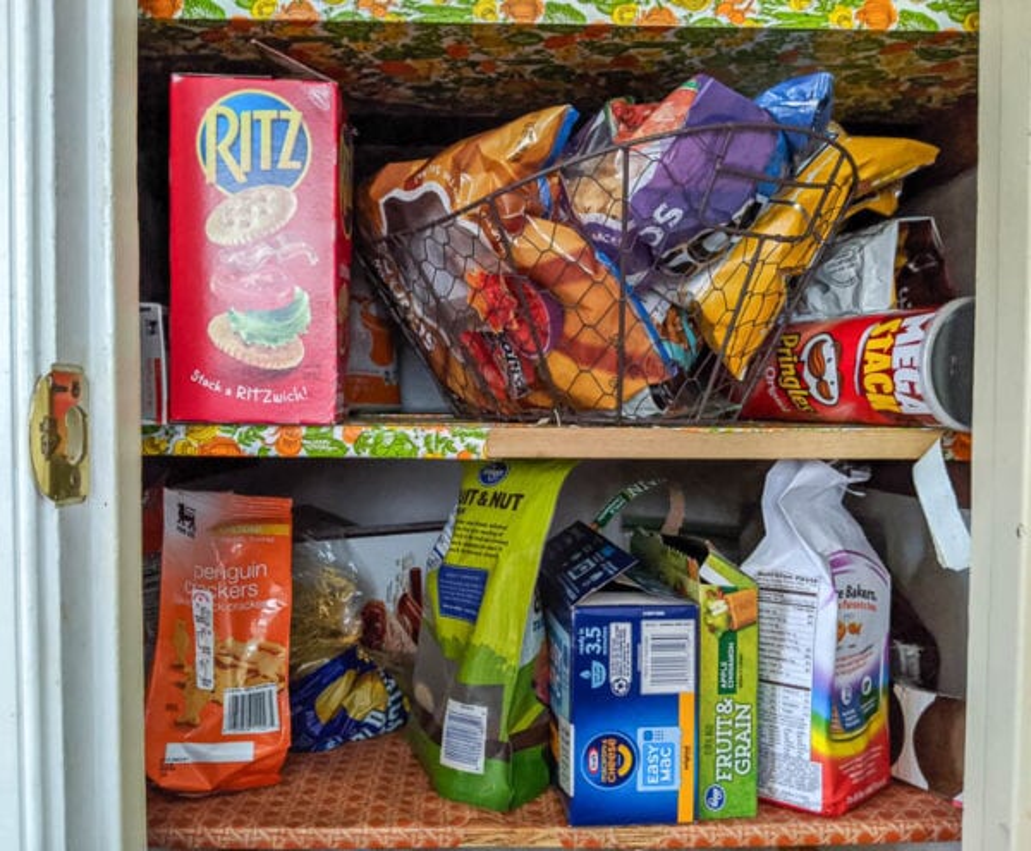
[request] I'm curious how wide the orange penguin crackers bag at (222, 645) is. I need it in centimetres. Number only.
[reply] 8.4
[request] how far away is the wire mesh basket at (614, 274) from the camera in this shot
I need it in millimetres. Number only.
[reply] 757
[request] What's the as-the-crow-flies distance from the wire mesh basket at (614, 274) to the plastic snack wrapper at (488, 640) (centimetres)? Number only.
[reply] 24.3
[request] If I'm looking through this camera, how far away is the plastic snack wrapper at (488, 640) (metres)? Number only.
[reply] 0.782
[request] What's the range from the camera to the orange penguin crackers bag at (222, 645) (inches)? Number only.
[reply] 31.2
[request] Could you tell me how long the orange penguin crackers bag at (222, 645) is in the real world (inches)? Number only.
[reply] 7.5
